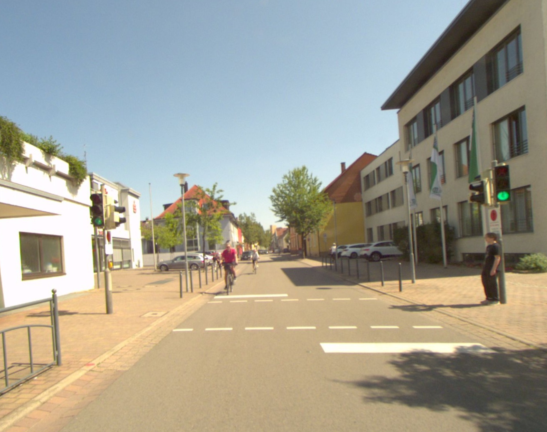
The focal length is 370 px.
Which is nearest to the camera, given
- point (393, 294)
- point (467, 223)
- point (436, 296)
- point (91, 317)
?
point (91, 317)

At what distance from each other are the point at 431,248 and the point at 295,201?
2451 cm

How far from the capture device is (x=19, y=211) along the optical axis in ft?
25.9

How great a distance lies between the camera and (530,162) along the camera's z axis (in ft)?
54.1

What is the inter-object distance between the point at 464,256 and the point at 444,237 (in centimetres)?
386

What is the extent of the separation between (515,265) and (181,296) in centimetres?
1457

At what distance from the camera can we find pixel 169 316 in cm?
900

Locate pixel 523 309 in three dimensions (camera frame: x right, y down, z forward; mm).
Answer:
(5515, 2144, 8896)

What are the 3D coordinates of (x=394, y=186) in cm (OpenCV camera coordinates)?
(1165, -273, 3924)

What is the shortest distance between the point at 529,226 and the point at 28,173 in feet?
63.8

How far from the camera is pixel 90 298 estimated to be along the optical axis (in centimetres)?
1309

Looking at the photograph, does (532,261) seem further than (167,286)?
No

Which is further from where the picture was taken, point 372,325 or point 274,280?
point 274,280

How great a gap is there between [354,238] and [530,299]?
133ft

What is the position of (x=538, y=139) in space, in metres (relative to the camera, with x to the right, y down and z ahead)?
(10.03, -2.83, 16.05)

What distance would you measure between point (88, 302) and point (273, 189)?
36872 millimetres

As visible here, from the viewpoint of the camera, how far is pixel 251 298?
40.4 feet

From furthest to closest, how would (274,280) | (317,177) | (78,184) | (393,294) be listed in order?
(317,177), (274,280), (78,184), (393,294)

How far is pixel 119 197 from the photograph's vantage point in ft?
138

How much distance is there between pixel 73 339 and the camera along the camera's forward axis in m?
6.59

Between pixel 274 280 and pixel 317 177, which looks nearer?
pixel 274 280

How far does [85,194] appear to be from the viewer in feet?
52.7

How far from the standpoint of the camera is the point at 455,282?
1434 centimetres
